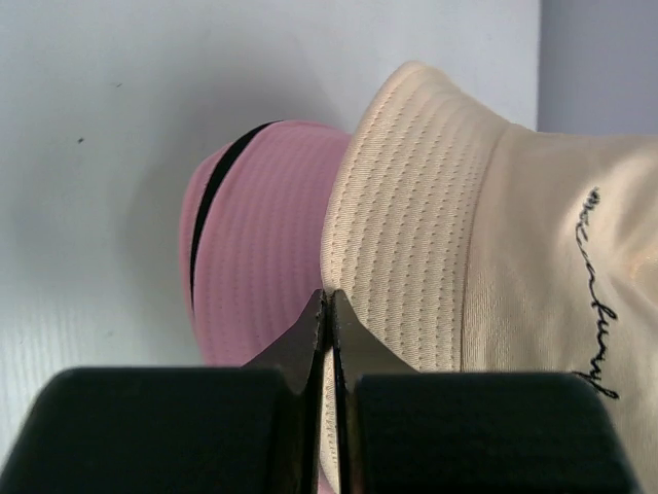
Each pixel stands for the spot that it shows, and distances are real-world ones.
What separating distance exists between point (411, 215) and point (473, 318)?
4.4cm

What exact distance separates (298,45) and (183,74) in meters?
0.115

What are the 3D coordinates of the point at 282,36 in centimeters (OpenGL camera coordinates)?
(-4.3, 18.2, -34.0)

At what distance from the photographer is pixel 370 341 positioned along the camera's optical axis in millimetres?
96

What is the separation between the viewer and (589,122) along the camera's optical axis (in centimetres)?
72.3

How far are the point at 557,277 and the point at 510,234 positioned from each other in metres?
0.023

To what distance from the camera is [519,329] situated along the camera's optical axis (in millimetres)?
145

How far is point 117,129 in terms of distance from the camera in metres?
0.259

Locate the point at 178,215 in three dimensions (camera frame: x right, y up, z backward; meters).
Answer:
(-0.112, 0.024, -0.289)

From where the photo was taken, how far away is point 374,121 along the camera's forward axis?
0.154 metres

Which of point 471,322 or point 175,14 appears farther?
point 175,14

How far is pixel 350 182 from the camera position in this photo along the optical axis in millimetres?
147

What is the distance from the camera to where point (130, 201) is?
26.7cm

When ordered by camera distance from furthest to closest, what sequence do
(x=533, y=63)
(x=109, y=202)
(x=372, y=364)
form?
1. (x=533, y=63)
2. (x=109, y=202)
3. (x=372, y=364)

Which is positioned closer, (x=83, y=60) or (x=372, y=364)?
(x=372, y=364)

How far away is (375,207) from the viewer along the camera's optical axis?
0.150 metres

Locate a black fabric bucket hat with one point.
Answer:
(208, 197)
